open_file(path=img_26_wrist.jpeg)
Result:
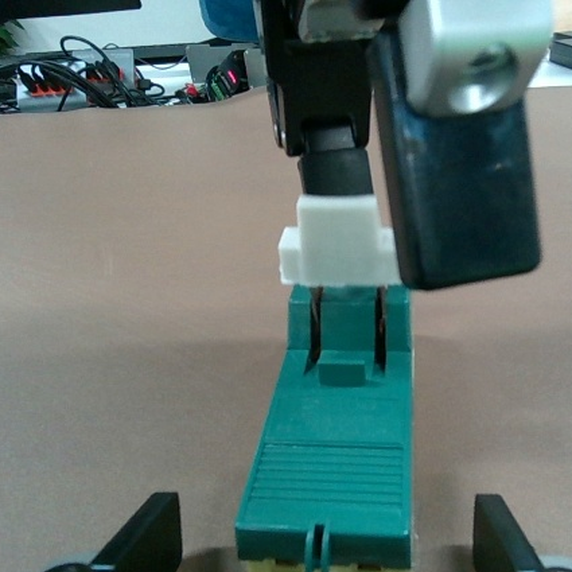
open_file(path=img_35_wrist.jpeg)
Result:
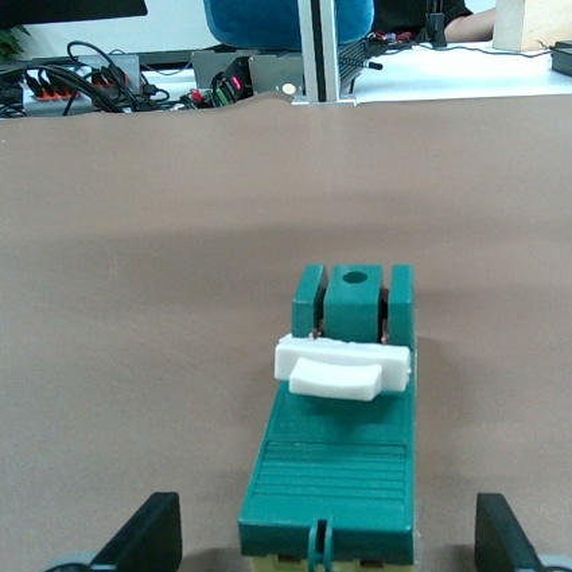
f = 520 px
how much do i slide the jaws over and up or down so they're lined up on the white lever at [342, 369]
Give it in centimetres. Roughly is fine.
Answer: Right 1 cm / up 5 cm.
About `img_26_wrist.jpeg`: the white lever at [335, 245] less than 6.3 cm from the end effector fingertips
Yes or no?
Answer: No.
